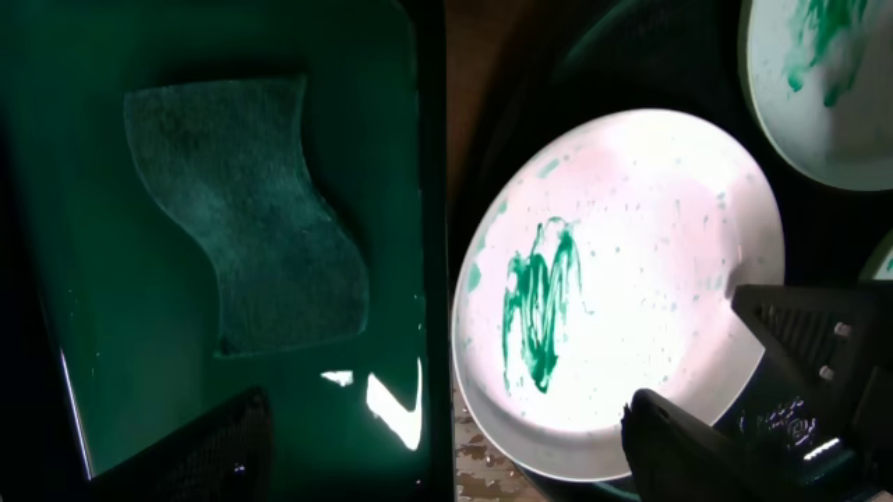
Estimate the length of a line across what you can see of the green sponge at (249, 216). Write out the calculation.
True span ≈ 11.6 cm
Opposite edges: (207, 82), (292, 349)
Apparent span = √((292 - 207)² + (349 - 82)²) = 280 px
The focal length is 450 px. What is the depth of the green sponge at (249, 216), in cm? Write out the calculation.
Depth = focal length × true span / apparent span = 450 × 11.6 / 280 = 18.6 cm
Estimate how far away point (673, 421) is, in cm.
7.7
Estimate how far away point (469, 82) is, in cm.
21.3
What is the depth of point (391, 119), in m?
0.211
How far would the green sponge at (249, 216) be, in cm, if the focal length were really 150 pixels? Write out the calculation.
Depth = focal length × true span / apparent span = 150 × 11.6 / 280 = 6.2 cm
